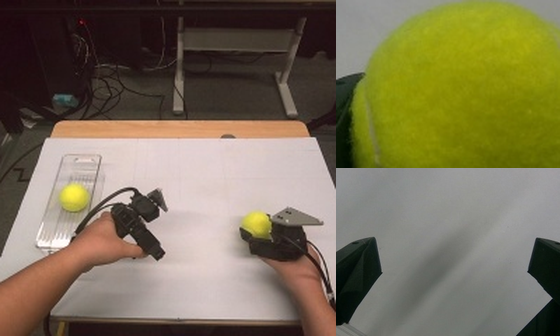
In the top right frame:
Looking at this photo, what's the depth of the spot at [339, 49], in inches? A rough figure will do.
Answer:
About 6in from the camera.
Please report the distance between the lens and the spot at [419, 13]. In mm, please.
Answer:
It's 182mm away.
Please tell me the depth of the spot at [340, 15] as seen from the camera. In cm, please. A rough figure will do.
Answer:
The camera is 18cm from the spot at [340, 15].
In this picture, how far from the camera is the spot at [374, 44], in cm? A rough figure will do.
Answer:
About 17cm.
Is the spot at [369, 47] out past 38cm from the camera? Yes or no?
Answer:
No.
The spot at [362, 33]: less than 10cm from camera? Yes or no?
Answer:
No.
